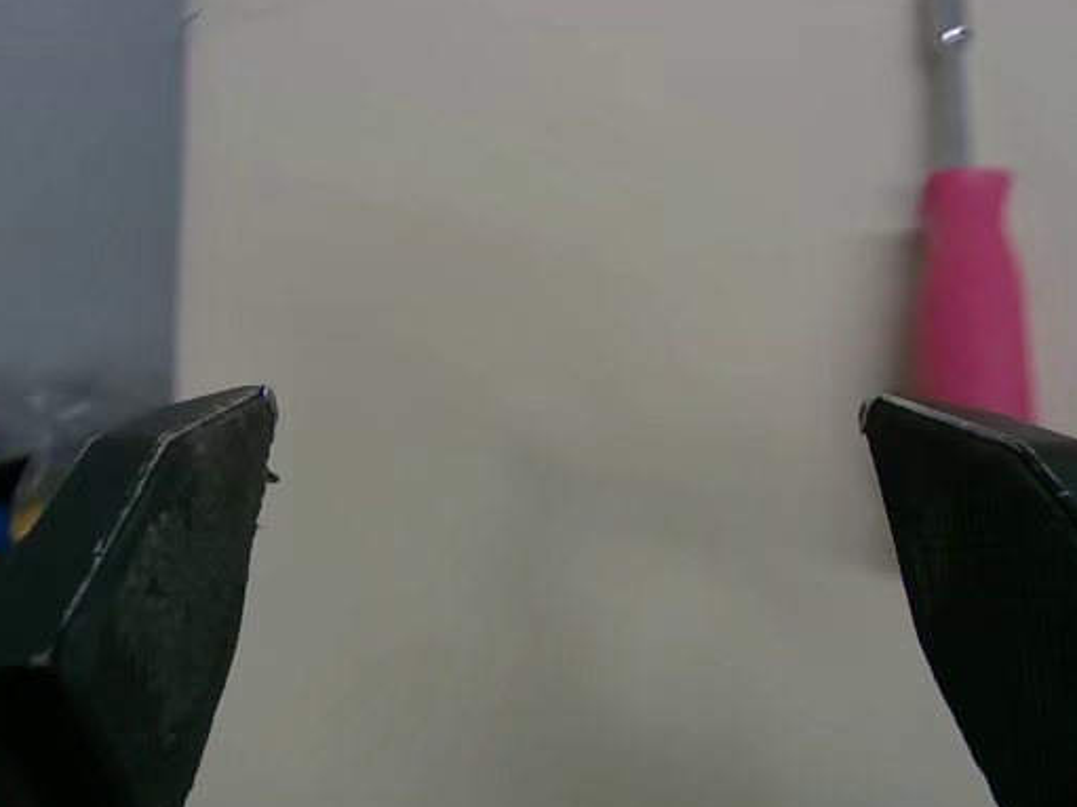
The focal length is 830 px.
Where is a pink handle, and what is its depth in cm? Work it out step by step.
Position in the image: (972, 363)
Endpoints: (922, 294), (1021, 294)
Size in the image = 1021 − 922 = 99 px
Actual size ≈ 2.1 cm
Distance = focal length × actual size / size in the image = 830 × 2.1 / 99 = 17.6 cm
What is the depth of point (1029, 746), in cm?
6.8
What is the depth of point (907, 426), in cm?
8.9
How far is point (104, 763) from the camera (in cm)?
5.9
